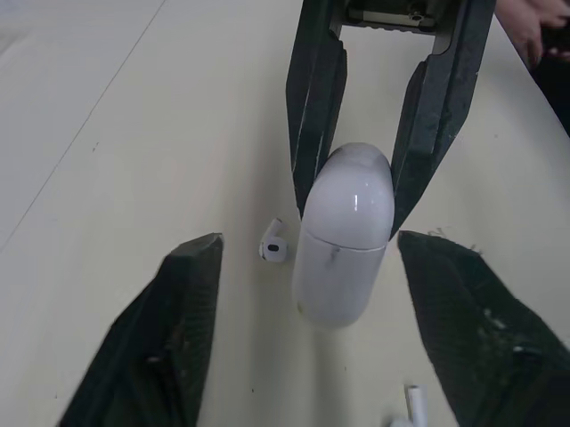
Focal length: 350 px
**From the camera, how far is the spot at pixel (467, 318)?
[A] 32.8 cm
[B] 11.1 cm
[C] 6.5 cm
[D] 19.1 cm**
C

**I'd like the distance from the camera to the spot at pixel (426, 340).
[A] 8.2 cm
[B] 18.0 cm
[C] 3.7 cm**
A

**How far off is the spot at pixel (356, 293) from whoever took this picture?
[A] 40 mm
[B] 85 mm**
B

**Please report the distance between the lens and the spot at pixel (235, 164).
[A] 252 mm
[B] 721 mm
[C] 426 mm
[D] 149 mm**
A

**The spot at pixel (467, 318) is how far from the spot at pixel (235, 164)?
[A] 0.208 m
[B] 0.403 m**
A

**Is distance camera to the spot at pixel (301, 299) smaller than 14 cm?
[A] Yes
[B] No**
A

